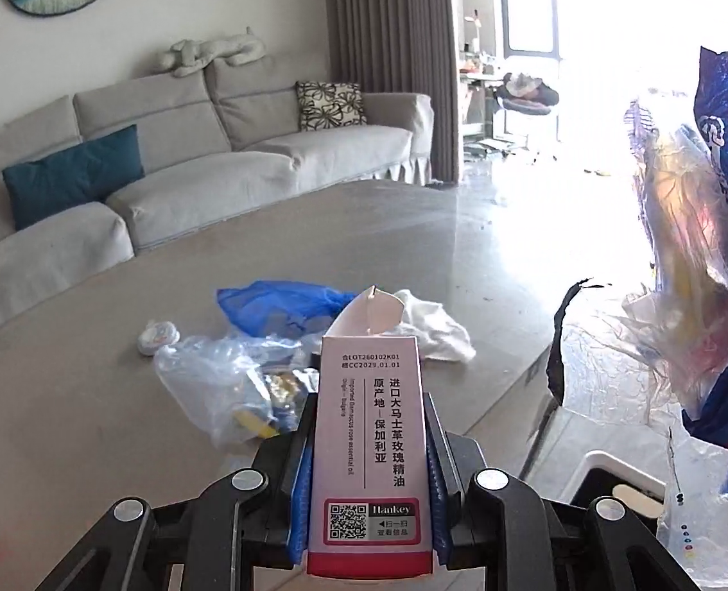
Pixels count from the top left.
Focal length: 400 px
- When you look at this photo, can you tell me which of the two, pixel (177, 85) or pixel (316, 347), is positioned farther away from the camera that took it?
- pixel (177, 85)
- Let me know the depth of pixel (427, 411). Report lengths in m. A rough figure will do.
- 0.10 m
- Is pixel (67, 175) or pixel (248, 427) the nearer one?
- pixel (248, 427)
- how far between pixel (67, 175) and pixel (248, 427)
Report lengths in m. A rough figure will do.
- 1.57 m
